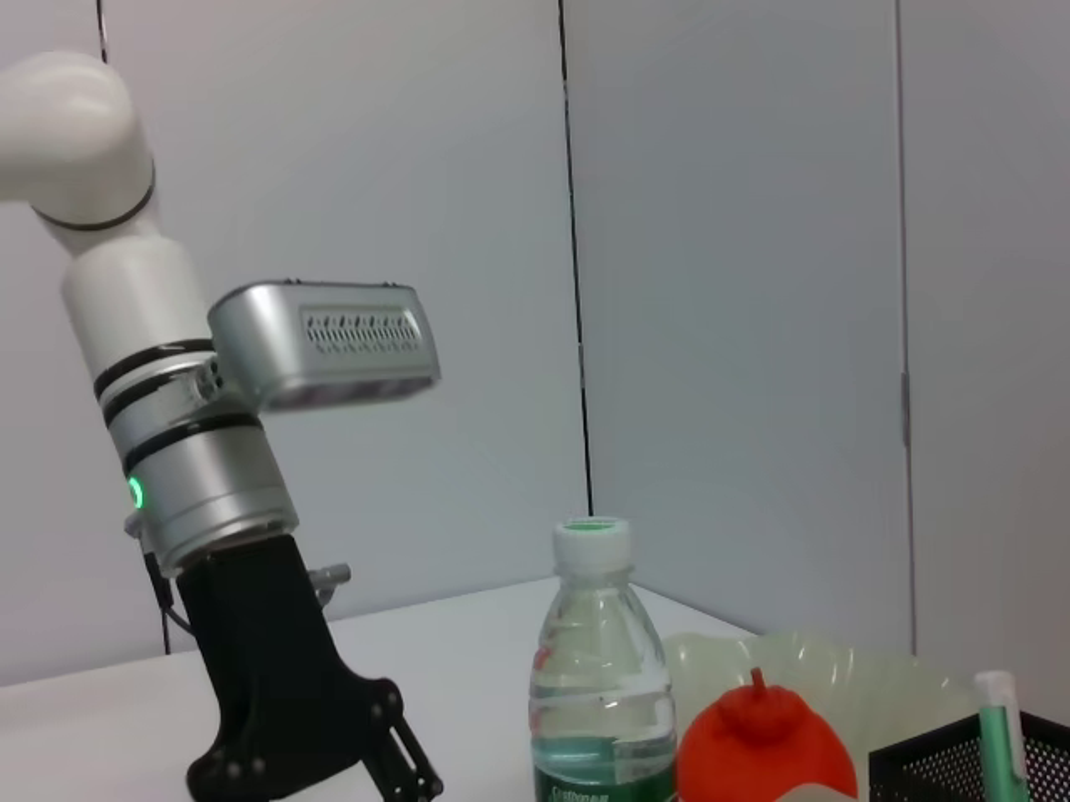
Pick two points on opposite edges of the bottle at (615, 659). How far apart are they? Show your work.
Actual size ≈ 5.3 cm
Opposite edges: (534, 659), (664, 659)
Size in the image = 664 − 534 = 130 px
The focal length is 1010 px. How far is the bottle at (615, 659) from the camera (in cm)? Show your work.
Distance = focal length × actual size ÷ size in the image = 1010 × 5.3 ÷ 130 = 41.2 cm
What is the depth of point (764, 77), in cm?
73.1
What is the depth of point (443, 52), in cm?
91.7
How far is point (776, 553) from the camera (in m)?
0.779
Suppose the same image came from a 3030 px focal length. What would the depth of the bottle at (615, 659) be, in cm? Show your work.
Distance = focal length × actual size ÷ size in the image = 3030 × 5.3 ÷ 130 = 123.5 cm
